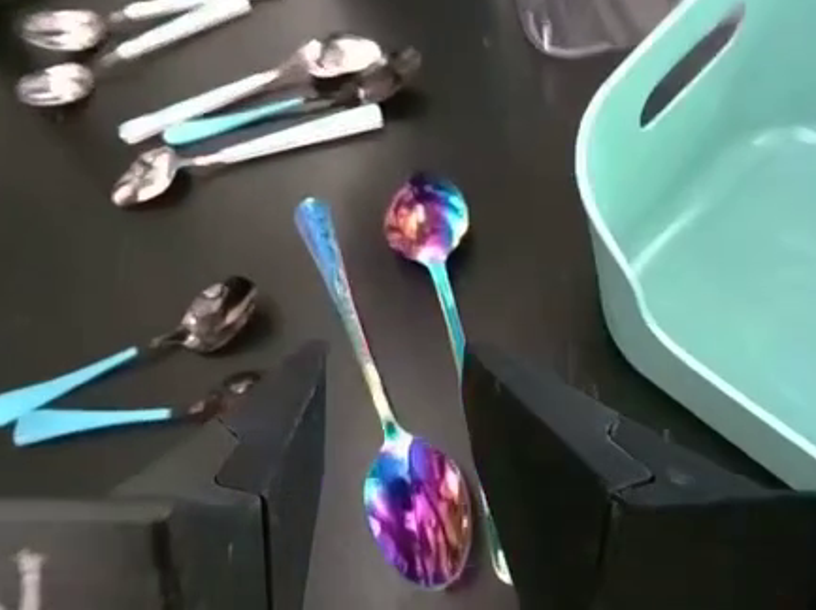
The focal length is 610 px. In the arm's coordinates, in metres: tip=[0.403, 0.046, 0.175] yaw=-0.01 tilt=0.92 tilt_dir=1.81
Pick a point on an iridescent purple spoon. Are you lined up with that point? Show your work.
Iridescent purple spoon: pixel (415, 486)
Spot straight below the gripper: (502, 510)
Gap right in the picture ~ -0.030 m
Gap up in the picture ~ 0.006 m
Picture right, in the arm's axes = (cos(yaw), sin(yaw)) = (cos(-0.01), sin(-0.01)) = (1.000, -0.010)
Picture up, in the arm's axes = (-sin(yaw), cos(yaw)) = (0.010, 1.000)
Move = gap right * picture right + gap up * picture up = -0.030 * (1.000, -0.010) + 0.006 * (0.010, 1.000) = (-0.030, 0.006) m
Target = tip + move = (0.403, 0.046) + (-0.030, 0.006) = (0.373, 0.052) m
Length of the move = sqrt((-0.030)**2 + 0.006**2) = 0.031 m
Lined up (within 0.02 m)? 0.031 >= 0.02, so no
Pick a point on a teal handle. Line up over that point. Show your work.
Teal handle: pixel (12, 403)
Spot straight below the gripper: (502, 510)
Gap right in the picture ~ -0.262 m
Gap up in the picture ~ 0.063 m
Picture right, in the arm's axes = (cos(yaw), sin(yaw)) = (cos(-0.01), sin(-0.01)) = (1.000, -0.010)
Picture up, in the arm's axes = (-sin(yaw), cos(yaw)) = (0.010, 1.000)
Move = gap right * picture right + gap up * picture up = -0.262 * (1.000, -0.010) + 0.063 * (0.010, 1.000) = (-0.261, 0.066) m
Target = tip + move = (0.403, 0.046) + (-0.261, 0.066) = (0.142, 0.112) m
Length of the move = sqrt((-0.261)**2 + 0.066**2) = 0.269 m
Lined up to begin with (within 0.02 m)? 0.269 >= 0.02, so no
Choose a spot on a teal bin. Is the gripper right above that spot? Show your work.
Teal bin: pixel (771, 196)
Spot straight below the gripper: (502, 510)
Gap right in the picture ~ 0.139 m
Gap up in the picture ~ 0.130 m
Picture right, in the arm's axes = (cos(yaw), sin(yaw)) = (cos(-0.01), sin(-0.01)) = (1.000, -0.010)
Picture up, in the arm's axes = (-sin(yaw), cos(yaw)) = (0.010, 1.000)
Move = gap right * picture right + gap up * picture up = 0.139 * (1.000, -0.010) + 0.130 * (0.010, 1.000) = (0.140, 0.129) m
Target = tip + move = (0.403, 0.046) + (0.140, 0.129) = (0.543, 0.175) m
Length of the move = sqrt(0.140**2 + 0.129**2) = 0.190 m
Lined up (within 0.02 m)? 0.190 >= 0.02, so no
